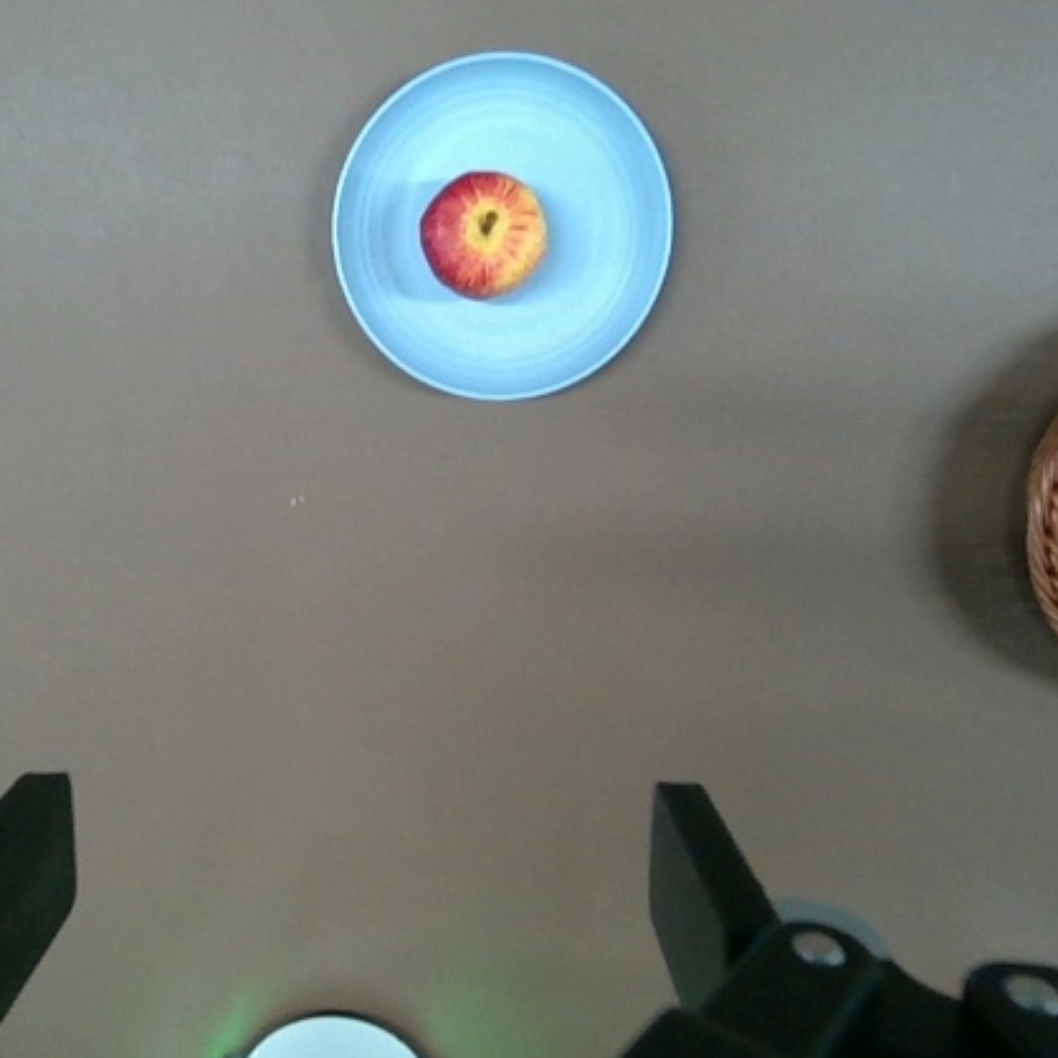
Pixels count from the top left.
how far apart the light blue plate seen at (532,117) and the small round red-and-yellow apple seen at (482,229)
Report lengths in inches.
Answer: 3.6
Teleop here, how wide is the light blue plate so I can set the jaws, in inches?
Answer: 7.8
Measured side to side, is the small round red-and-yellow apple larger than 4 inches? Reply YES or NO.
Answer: NO
